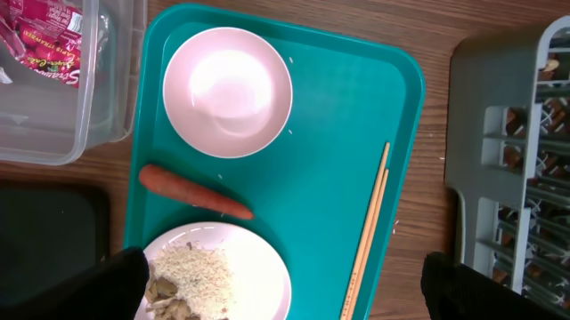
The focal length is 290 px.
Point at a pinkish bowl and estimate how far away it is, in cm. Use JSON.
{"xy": [228, 88], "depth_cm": 31.0}
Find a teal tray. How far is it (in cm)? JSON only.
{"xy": [304, 182], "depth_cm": 34.2}
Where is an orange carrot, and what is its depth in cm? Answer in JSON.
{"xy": [165, 183], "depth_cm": 29.9}
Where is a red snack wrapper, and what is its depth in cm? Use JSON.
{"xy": [40, 22], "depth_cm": 26.8}
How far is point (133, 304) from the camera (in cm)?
8.7
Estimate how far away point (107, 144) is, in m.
0.315
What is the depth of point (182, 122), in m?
0.281
